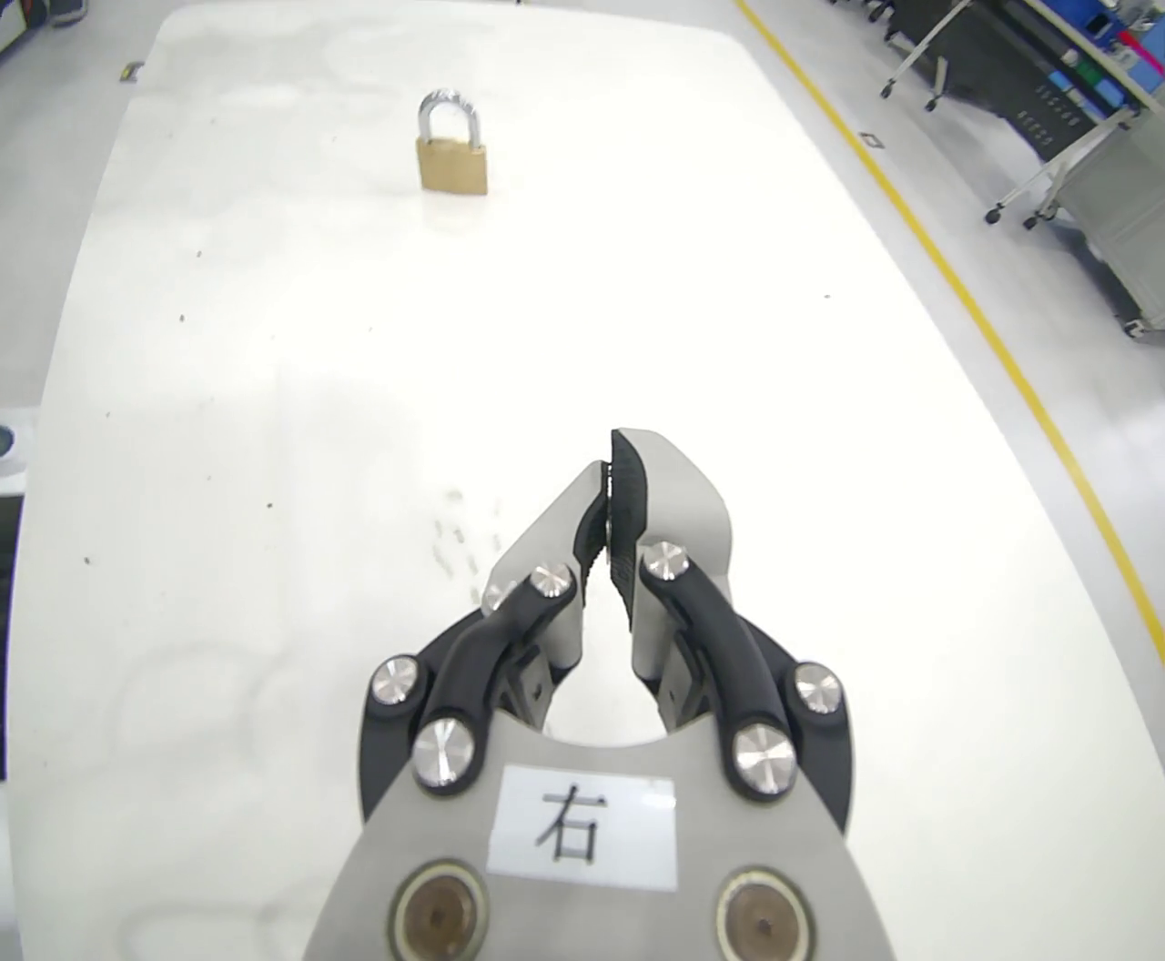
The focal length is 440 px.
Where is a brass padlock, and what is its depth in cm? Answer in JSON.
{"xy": [450, 165], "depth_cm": 28.7}
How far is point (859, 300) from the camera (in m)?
0.345
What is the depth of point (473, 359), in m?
0.251
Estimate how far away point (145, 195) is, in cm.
25.8
